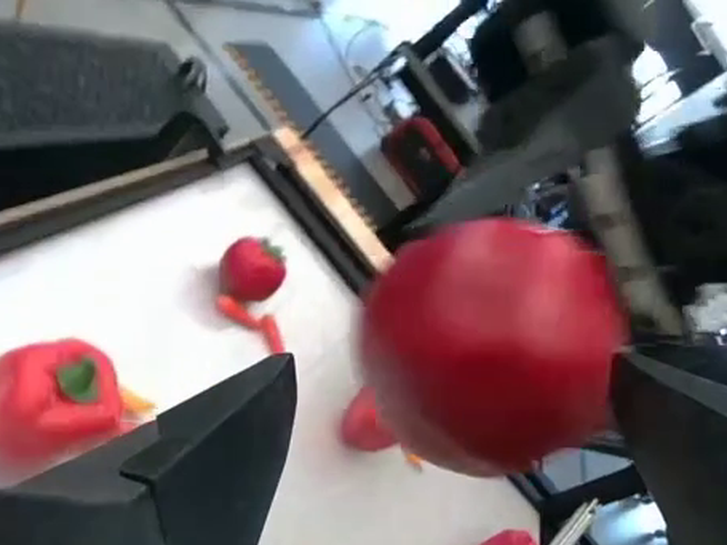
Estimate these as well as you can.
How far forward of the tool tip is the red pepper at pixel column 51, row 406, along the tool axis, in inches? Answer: Approximately 6.3 inches.
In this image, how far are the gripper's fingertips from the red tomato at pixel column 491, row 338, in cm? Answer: The red tomato at pixel column 491, row 338 is 1.3 centimeters away.
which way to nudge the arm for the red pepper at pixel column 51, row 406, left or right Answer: The answer is left.
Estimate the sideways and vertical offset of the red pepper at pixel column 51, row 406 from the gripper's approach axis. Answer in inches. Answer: Move 8.5 inches left and 4.3 inches down.
